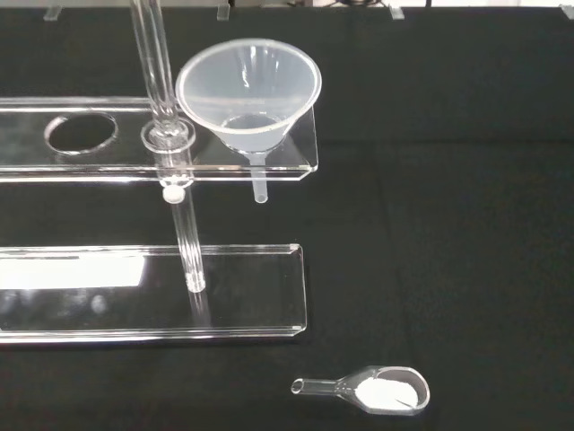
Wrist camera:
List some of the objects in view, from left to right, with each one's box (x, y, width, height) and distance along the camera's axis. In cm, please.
- clear acrylic rack: [0, 0, 317, 343], 48.7 cm
- clear glass tube: [131, 0, 74, 292], 35.9 cm
- glass weighing funnel: [176, 39, 146, 164], 37.2 cm
- glass weighing funnel: [291, 366, 139, 50], 43.4 cm
- white powder: [355, 377, 63, 33], 43.2 cm

